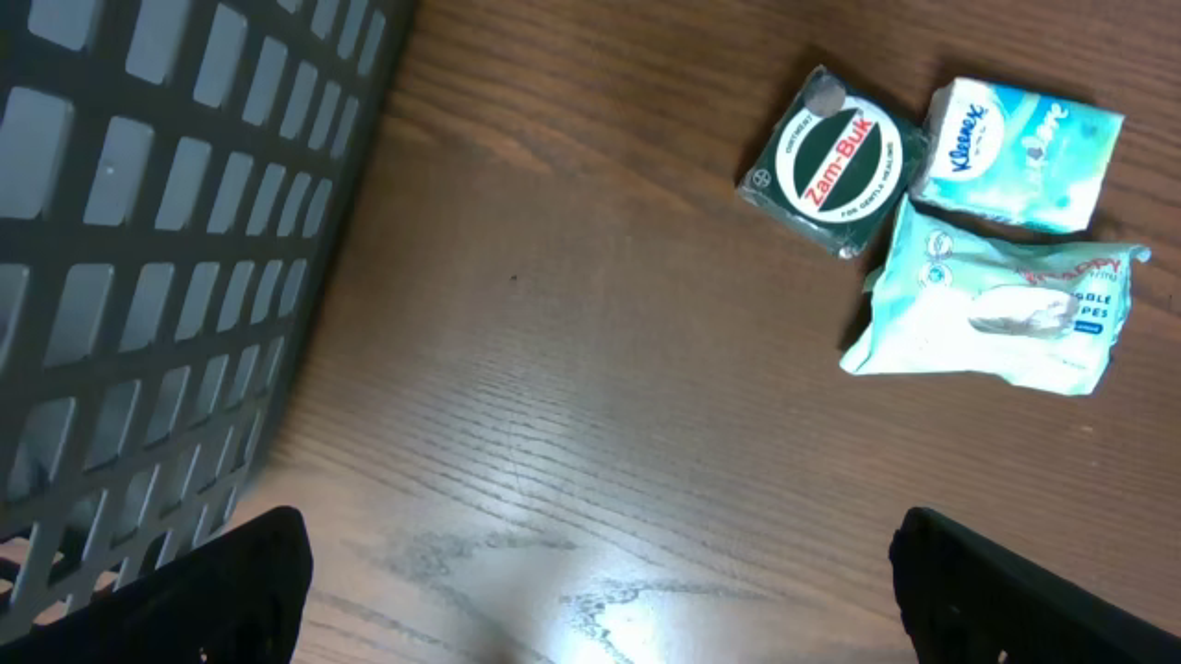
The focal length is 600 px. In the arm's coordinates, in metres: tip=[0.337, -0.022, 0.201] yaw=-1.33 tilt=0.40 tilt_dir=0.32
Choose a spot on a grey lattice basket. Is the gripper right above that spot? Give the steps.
Grey lattice basket: pixel (190, 104)
Where the gripper would land: (607, 374)
Error right in the picture ≈ -0.107 m
Error up in the picture ≈ 0.089 m
Picture right, in the arm's axes = (cos(yaw), sin(yaw)) = (cos(-1.33), sin(-1.33)) = (0.238, -0.971)
Picture up, in the arm's axes = (-sin(yaw), cos(yaw)) = (0.971, 0.238)
Move = error right × picture right + error up × picture up = -0.107 × (0.238, -0.971) + 0.089 × (0.971, 0.238) = (0.061, 0.125) m
Target = tip + move = (0.337, -0.022) + (0.061, 0.125) = (0.398, 0.103) m
Length of the move = √(0.061² + 0.125²) = 0.139 m
Lined up (within 0.02 m)? 0.139 ≥ 0.02, so no
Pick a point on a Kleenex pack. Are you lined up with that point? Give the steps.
Kleenex pack: pixel (1023, 144)
Where the gripper would land: (607, 374)
Error right in the picture ≈ 0.180 m
Error up in the picture ≈ 0.107 m
Picture right, in the arm's axes = (cos(yaw), sin(yaw)) = (cos(-1.33), sin(-1.33)) = (0.238, -0.971)
Picture up, in the arm's axes = (-sin(yaw), cos(yaw)) = (0.971, 0.238)
Move = error right × picture right + error up × picture up = 0.180 × (0.238, -0.971) + 0.107 × (0.971, 0.238) = (0.147, -0.149) m
Target = tip + move = (0.337, -0.022) + (0.147, -0.149) = (0.484, -0.171) m
Length of the move = √(0.147² + (-0.149)²) = 0.209 m
Lined up (within 0.02 m)? 0.209 ≥ 0.02, so no
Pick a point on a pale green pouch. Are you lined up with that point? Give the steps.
Pale green pouch: pixel (999, 307)
Where the gripper would land: (607, 374)
Error right in the picture ≈ 0.171 m
Error up in the picture ≈ 0.036 m
Picture right, in the arm's axes = (cos(yaw), sin(yaw)) = (cos(-1.33), sin(-1.33)) = (0.238, -0.971)
Picture up, in the arm's axes = (-sin(yaw), cos(yaw)) = (0.971, 0.238)
Move = error right × picture right + error up × picture up = 0.171 × (0.238, -0.971) + 0.036 × (0.971, 0.238) = (0.076, -0.157) m
Target = tip + move = (0.337, -0.022) + (0.076, -0.157) = (0.413, -0.179) m
Length of the move = √(0.076² + (-0.157)²) = 0.174 m
Lined up (within 0.02 m)? 0.174 ≥ 0.02, so no
